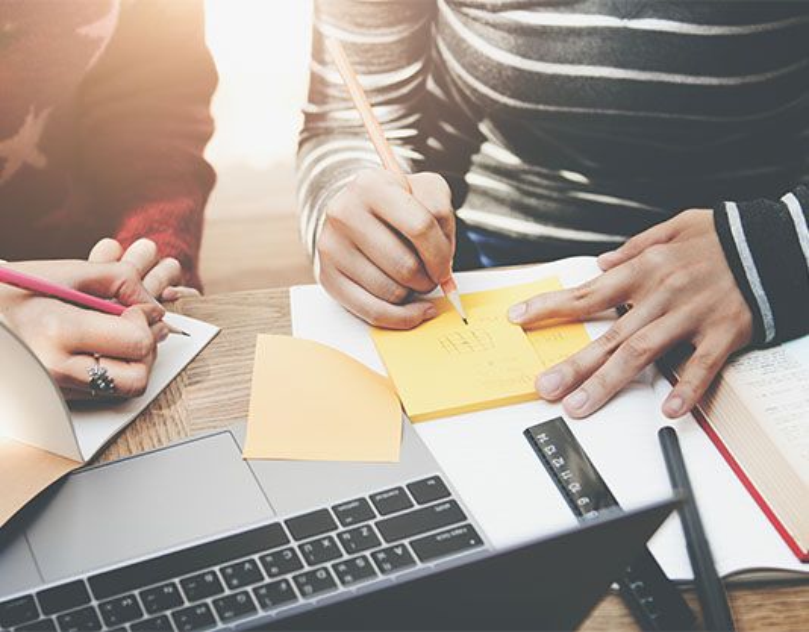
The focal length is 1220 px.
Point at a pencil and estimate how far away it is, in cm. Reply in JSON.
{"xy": [384, 147], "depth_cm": 69.2}
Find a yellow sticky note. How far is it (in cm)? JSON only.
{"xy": [474, 355], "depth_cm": 64.7}
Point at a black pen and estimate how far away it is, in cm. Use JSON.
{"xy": [696, 538], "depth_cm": 54.8}
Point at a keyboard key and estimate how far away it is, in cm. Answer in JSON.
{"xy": [187, 561], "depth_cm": 53.1}
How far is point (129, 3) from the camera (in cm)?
92.2
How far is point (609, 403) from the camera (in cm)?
62.8
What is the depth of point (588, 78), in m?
0.827
